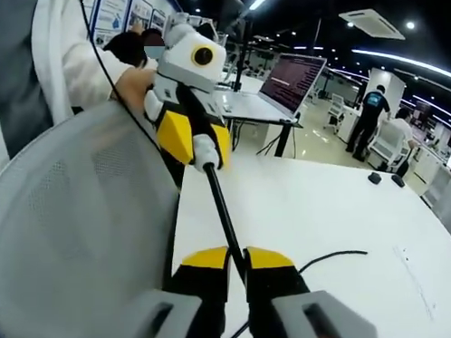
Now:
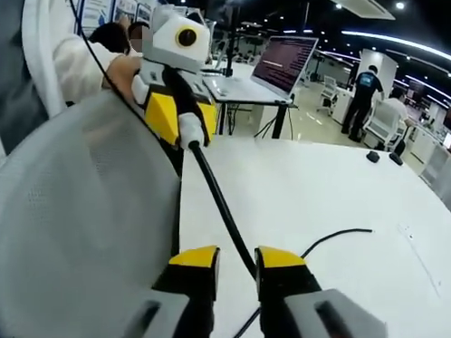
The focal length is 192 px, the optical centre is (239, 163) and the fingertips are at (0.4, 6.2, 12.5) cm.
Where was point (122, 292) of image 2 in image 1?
[114, 297]
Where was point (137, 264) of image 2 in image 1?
[130, 272]
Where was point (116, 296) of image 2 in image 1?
[107, 301]
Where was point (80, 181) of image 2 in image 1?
[80, 188]
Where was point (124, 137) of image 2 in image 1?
[126, 147]
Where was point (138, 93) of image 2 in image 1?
[150, 109]
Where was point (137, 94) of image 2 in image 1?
[149, 110]
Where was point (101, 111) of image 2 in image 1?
[107, 121]
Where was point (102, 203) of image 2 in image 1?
[100, 211]
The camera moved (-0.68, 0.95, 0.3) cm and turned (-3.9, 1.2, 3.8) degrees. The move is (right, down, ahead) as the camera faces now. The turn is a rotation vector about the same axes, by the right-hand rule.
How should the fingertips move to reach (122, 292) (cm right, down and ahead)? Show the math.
Same point in image 1: (114, 297)
Lens distortion: too large to triangulate
Depth ≈ 15.6 cm
Right of the camera ≈ -13.9 cm
Down from the camera ≈ 15.3 cm
Offset = (right, down, depth) − fingertips = (-13.9, 15.3, 15.6) − (0.4, 6.2, 12.5) = (-14.3, 9.1, 3.1) cm
If I closed now, would that point be between the fingertips? no
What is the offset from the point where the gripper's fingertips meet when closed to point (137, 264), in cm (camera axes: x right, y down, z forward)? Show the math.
Same point in image 1: (130, 272)
Lens distortion: too large to triangulate
Depth ≈ 20.4 cm
Right of the camera ≈ -13.8 cm
Down from the camera ≈ 13.5 cm
Offset = (right, down, depth) − fingertips = (-13.8, 13.5, 20.4) − (0.4, 6.2, 12.5) = (-14.2, 7.3, 7.9) cm
If I closed now, would that point be between the fingertips? no
